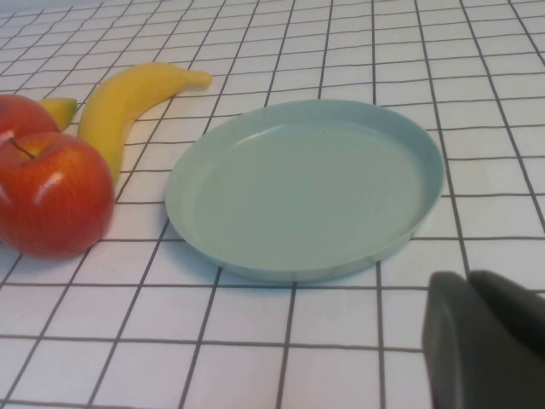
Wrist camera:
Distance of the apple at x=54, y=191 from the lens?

30.6 cm

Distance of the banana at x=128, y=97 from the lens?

45.0 cm

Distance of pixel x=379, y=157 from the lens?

38.5 cm

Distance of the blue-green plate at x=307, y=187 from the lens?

37.0 cm

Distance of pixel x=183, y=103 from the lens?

50.1 cm

